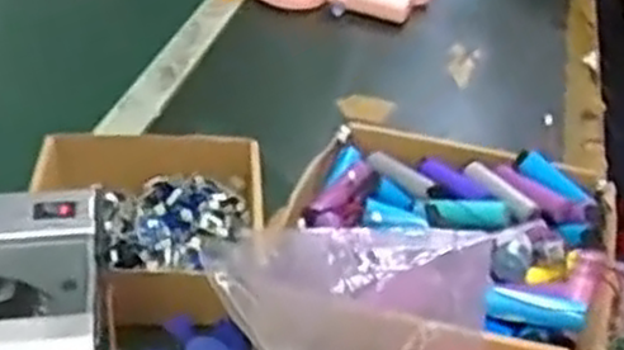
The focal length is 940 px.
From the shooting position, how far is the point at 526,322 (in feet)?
1.86

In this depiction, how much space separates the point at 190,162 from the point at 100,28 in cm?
96.0

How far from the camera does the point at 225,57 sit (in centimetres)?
106.3

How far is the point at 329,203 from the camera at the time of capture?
649mm

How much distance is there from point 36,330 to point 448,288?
250 mm

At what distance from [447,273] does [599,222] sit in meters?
0.14

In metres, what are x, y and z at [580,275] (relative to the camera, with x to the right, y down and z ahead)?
(0.170, 0.064, 0.593)

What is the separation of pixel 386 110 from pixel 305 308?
351 millimetres

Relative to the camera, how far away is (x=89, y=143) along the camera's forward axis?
709mm

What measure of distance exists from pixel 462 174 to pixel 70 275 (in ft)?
1.02

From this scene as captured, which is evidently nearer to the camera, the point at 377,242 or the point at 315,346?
the point at 377,242

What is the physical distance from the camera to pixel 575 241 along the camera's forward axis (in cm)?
62.9

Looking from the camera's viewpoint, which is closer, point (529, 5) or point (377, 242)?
point (377, 242)

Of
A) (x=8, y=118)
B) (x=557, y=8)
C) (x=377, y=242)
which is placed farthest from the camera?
(x=8, y=118)

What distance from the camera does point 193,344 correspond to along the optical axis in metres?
0.57

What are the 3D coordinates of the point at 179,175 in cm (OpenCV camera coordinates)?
(-10.1, 0.1, 72.0)

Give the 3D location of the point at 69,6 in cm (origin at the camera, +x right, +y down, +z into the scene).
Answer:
(-40.2, -27.8, 157.9)

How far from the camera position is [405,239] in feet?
1.62

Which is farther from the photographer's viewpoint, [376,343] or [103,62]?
[103,62]

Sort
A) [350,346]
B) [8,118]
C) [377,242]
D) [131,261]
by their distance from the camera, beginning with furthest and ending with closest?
1. [8,118]
2. [131,261]
3. [350,346]
4. [377,242]

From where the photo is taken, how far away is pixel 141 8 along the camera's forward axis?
5.332 feet

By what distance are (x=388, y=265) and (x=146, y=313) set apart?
186mm

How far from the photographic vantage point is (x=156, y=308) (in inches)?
23.64
